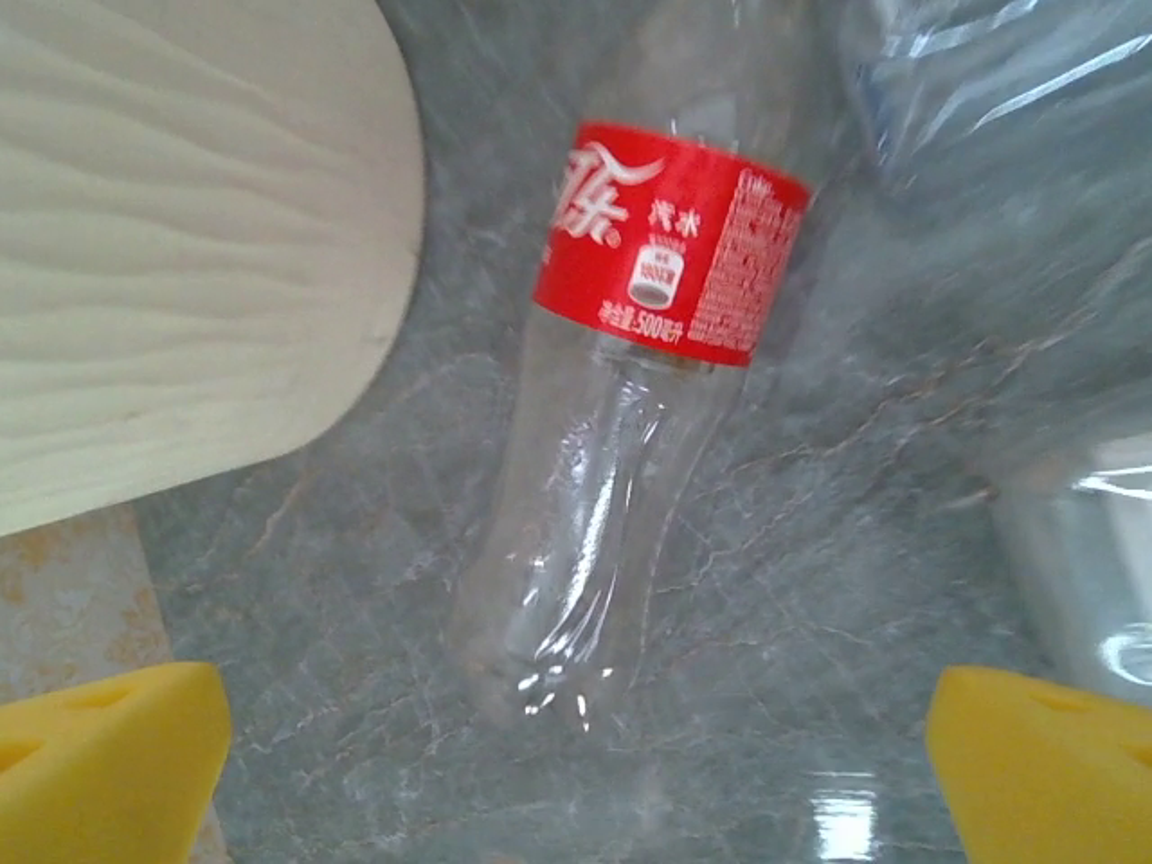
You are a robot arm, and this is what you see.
How much jaw opening does the red Coke label at (x=674, y=233) require? I need it in inches. -> Around 2.2 in
